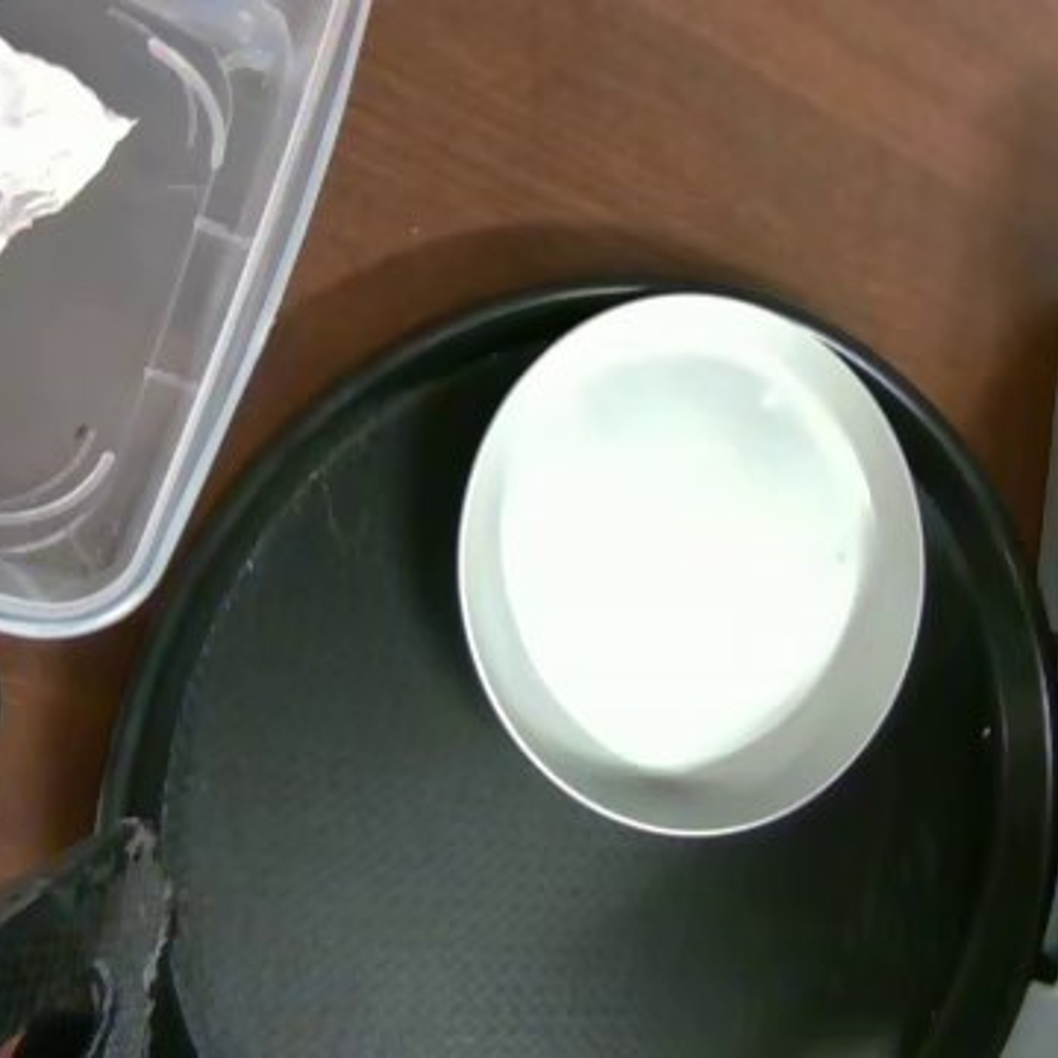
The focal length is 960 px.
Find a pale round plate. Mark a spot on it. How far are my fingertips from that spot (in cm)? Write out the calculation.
Where the fingertips would meet: at (632, 869), depth: about 9.5 cm
Pale round plate: at (692, 542), depth: about 35.2 cm
Forward = object depth - fingertip depth = 35.2 - 9.5 = 25.7 cm
Right of the fingertips: about 1.9 cm
Down from the fingertips: about -3.0 cm
Distance = sqrt(forward^2 + right^2 + down^2) = sqrt(25.7^2 + 1.9^2 + (-3.0)^2) = 25.9 cm
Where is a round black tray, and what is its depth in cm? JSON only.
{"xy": [424, 912], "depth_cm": 30.0}
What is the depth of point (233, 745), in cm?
27.8
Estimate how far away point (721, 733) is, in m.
0.35
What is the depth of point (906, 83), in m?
0.42
